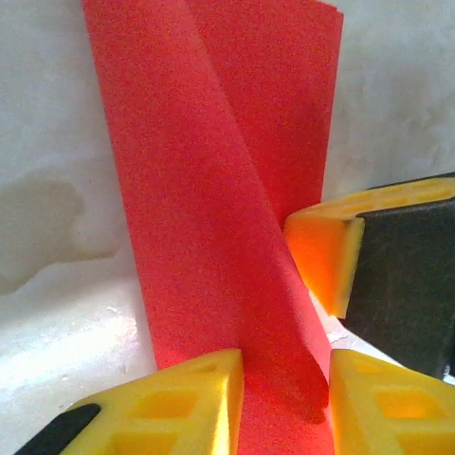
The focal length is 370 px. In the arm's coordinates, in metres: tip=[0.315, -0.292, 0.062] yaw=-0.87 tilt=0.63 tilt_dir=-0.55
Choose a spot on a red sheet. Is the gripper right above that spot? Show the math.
Red sheet: at (223, 286)
Going straight down, the gripper lands at: (271, 353)
Gap right in the image ≈ -0.005 m
Gap up in the image ≈ 0.014 m
Image right, in the arm's axes = (cos(yaw), sin(yaw)) = (cos(-0.87), sin(-0.87)) = (0.645, -0.764)
Image up, in the arm's axes = (-sin(yaw), cos(yaw)) = (0.764, 0.645)
Move = gap right * image right + gap up * image up = -0.005 * (0.645, -0.764) + 0.014 * (0.764, 0.645) = (0.007, 0.013) m
New position = tip + move = (0.315, -0.292) + (0.007, 0.013) = (0.322, -0.279) m
Distance to move = sqrt(0.007^2 + 0.013^2) = 0.015 m
Lined up (within 0.02 m)? 0.015 < 0.02, so yes
